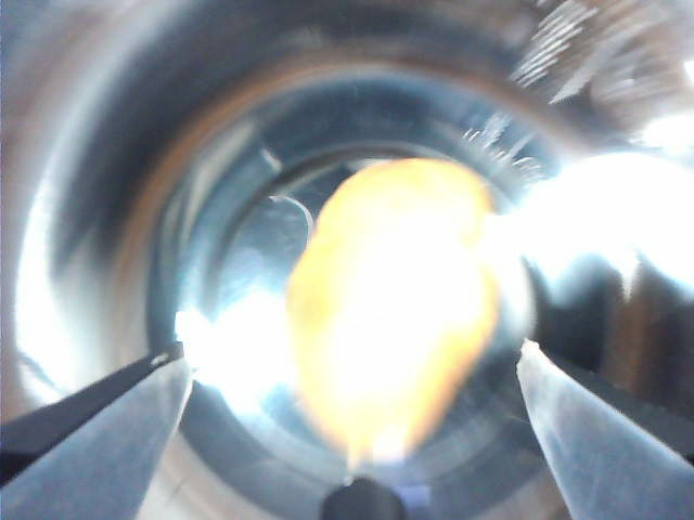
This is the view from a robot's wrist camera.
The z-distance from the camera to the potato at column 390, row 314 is 12.9 cm.
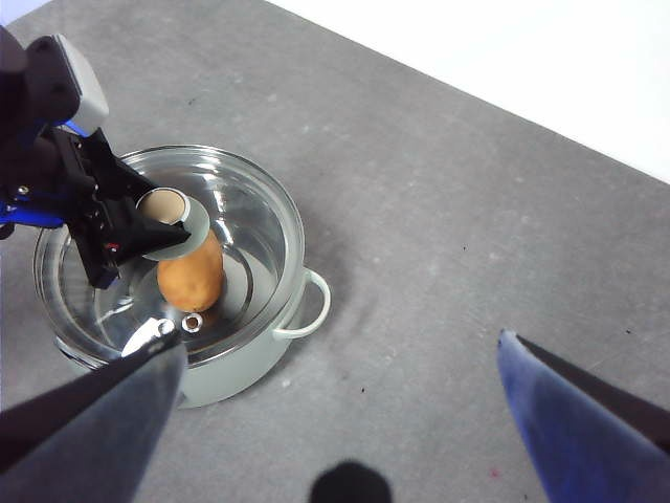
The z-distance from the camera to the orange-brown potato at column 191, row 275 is 45.4 cm.
